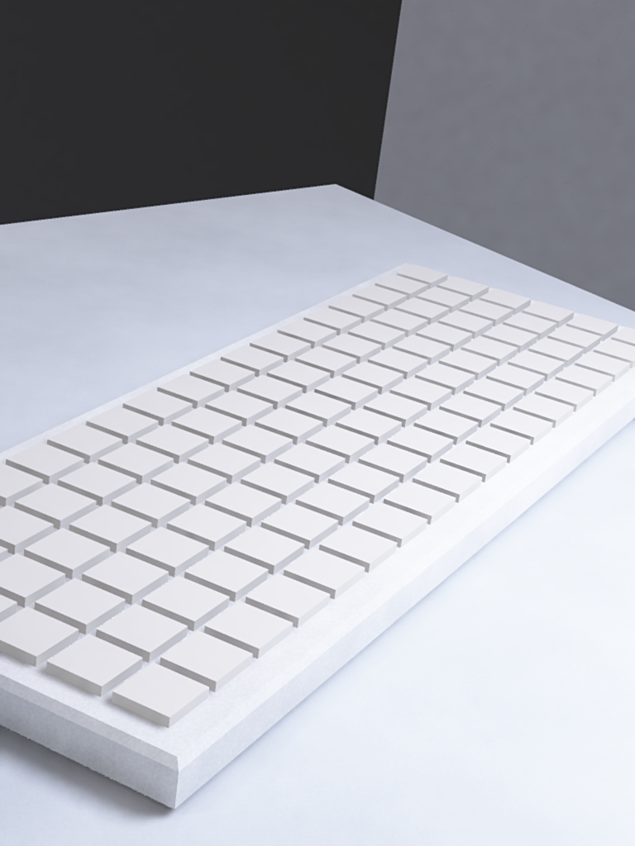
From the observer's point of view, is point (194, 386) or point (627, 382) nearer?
point (194, 386)

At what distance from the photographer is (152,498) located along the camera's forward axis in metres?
0.47

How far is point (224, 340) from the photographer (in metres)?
0.63

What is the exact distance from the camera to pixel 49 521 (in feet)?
1.47

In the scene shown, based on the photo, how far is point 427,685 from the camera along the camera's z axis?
0.42 metres

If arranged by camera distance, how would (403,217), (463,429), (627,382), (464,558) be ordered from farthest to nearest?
(403,217)
(627,382)
(463,429)
(464,558)

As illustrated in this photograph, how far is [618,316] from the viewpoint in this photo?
715 mm

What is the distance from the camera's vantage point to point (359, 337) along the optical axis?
23.86 inches

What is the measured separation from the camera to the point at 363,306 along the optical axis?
24.97 inches

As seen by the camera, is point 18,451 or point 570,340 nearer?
point 18,451

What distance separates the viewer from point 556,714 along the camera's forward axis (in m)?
0.42

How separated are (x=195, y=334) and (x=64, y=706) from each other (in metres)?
0.28

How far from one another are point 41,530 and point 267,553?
6.1 cm

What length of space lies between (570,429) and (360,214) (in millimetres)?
281

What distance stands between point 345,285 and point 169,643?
13.07 inches

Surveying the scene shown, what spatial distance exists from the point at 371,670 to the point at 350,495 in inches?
2.74

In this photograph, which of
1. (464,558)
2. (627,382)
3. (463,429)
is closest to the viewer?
(464,558)

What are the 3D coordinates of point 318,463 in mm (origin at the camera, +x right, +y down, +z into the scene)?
(0, 12, 500)

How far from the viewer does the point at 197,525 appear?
0.45 metres

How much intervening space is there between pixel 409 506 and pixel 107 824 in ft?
0.51

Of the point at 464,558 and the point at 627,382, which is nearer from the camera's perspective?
the point at 464,558

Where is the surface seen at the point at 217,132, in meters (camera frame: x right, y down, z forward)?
(-0.093, -0.268, 1.513)

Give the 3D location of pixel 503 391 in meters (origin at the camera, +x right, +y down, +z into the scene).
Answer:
(0.065, -0.011, 0.572)
